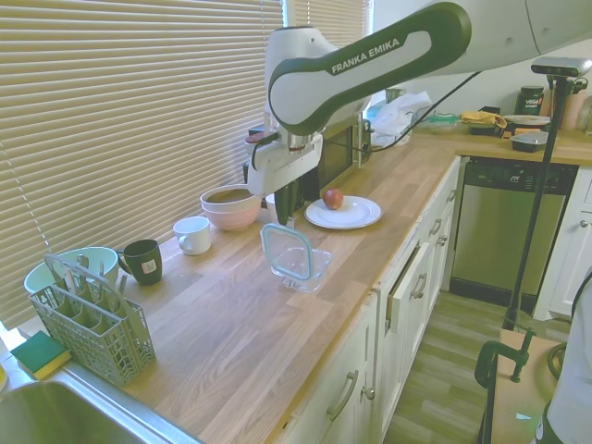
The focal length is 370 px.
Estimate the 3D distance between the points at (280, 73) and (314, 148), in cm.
26.0
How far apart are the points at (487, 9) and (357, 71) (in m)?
0.138
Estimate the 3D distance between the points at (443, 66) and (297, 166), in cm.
33.4
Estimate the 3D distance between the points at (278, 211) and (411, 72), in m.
0.390
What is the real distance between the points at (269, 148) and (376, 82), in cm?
23.6
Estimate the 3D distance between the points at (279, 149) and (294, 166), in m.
0.068
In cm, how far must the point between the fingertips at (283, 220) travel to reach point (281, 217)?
1.4
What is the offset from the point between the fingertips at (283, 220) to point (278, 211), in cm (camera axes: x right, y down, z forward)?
-0.9, -1.8, -1.9
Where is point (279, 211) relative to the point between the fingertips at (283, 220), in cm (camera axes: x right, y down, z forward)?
-0.7, -1.8, -2.0
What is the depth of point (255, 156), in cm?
58.6
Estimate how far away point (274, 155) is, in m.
0.603
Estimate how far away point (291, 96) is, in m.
0.465
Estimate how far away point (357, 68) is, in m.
0.421
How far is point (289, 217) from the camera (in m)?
0.736
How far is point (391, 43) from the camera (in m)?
0.395
